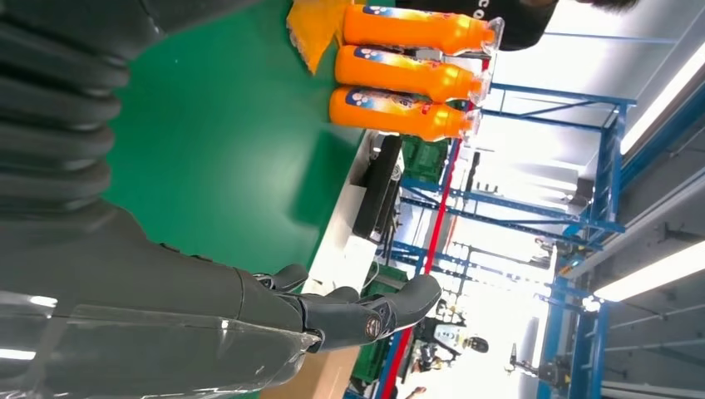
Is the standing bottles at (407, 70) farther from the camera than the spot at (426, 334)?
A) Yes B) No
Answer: B
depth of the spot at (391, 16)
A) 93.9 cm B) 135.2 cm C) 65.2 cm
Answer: C
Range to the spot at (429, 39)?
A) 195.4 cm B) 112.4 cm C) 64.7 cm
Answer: C
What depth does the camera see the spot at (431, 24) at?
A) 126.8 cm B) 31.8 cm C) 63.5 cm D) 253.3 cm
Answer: C
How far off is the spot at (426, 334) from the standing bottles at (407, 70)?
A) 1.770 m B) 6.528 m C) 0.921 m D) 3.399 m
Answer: D
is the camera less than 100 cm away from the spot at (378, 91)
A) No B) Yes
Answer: B
